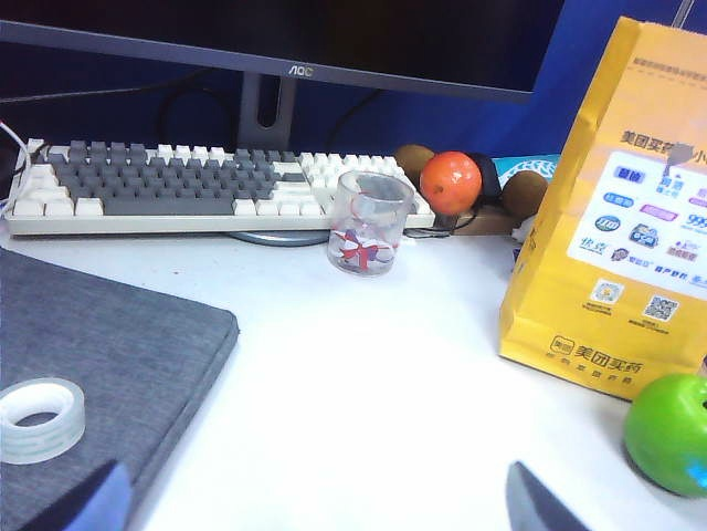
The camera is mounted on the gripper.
- the tape roll seen at 40,418 or the bag seen at 618,221 closer to fingers
Reply in plain English.
- The closer one is the tape roll.
- Q: how far are the fingertips from the apple seen at 667,431 (metres)? Reply in plain English.
- That's about 0.333 meters.
